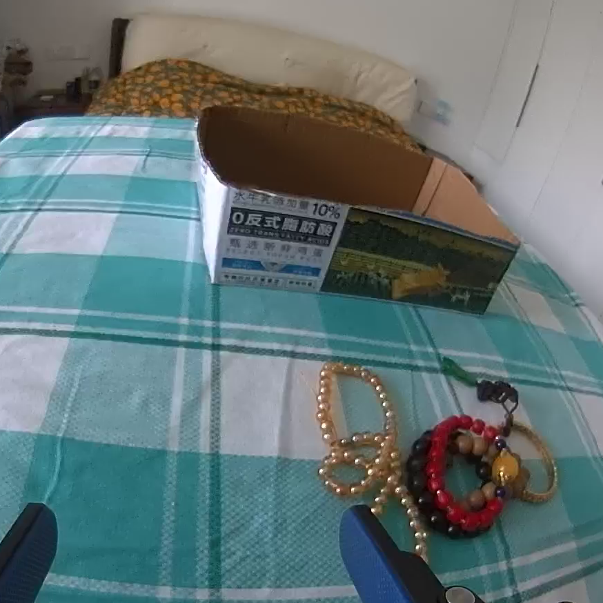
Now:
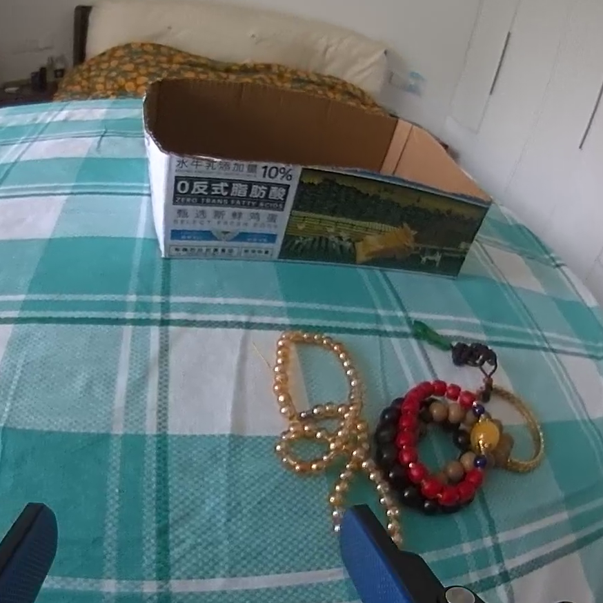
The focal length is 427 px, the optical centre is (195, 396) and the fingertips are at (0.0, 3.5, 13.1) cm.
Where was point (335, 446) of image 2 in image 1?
[372, 472]
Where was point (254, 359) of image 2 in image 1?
[298, 387]
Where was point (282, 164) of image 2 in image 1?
[332, 203]
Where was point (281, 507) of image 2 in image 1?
[322, 525]
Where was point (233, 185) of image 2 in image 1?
[285, 220]
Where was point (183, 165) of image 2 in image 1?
[241, 197]
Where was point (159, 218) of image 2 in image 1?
[210, 244]
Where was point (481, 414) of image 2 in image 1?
[503, 448]
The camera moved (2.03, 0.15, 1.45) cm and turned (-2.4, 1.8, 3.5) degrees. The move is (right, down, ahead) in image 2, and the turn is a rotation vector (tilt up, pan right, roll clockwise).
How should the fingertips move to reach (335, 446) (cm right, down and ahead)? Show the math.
Match in image 1: (372, 472)
Lens distortion: too large to triangulate
Estimated depth ≈ 19.6 cm
Right of the camera ≈ 6.7 cm
Down from the camera ≈ 2.4 cm
From the fingertips = (right, down, depth) − fingertips = (6.7, 2.4, 19.6) − (0.0, 3.5, 13.1) = (6.7, -1.1, 6.5) cm
Between the fingers? no
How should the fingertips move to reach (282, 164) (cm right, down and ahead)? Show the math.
Match in image 1: (332, 203)
Lens distortion: too large to triangulate
Estimated depth ≈ 23.8 cm
Right of the camera ≈ 5.5 cm
Down from the camera ≈ -14.7 cm
From the fingertips = (right, down, depth) − fingertips = (5.5, -14.7, 23.8) − (0.0, 3.5, 13.1) = (5.5, -18.2, 10.7) cm
Between the fingers? no
